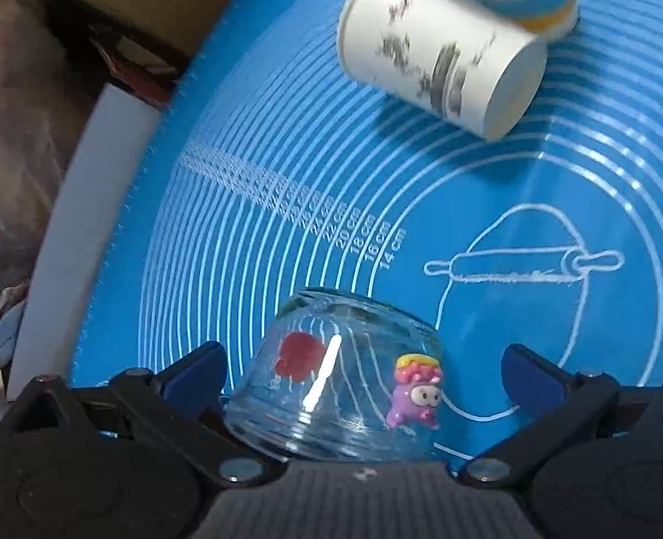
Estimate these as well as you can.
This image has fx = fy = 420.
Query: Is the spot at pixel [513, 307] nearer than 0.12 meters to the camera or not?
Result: No
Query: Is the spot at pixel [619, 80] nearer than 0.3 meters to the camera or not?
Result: Yes
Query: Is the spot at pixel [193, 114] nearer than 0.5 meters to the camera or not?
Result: Yes
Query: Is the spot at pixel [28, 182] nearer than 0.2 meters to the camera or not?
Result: No
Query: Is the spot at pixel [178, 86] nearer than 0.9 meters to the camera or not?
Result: Yes
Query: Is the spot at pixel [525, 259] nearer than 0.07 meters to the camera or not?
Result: No
